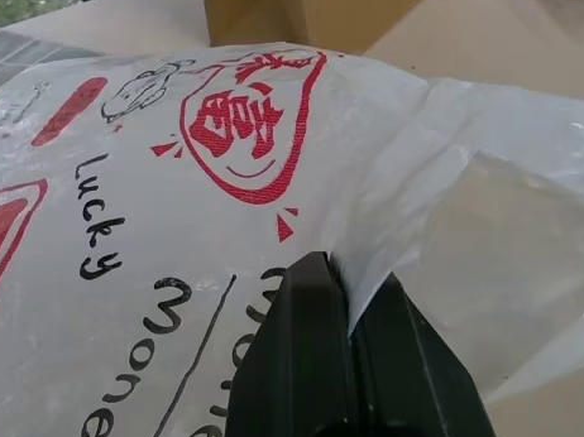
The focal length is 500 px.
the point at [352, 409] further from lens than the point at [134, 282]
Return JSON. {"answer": false}
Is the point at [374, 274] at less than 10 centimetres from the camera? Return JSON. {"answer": true}
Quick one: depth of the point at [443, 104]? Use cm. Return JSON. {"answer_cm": 13.2}
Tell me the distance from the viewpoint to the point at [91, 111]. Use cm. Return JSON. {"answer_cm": 17.9}
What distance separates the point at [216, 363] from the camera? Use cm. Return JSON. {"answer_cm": 10.3}
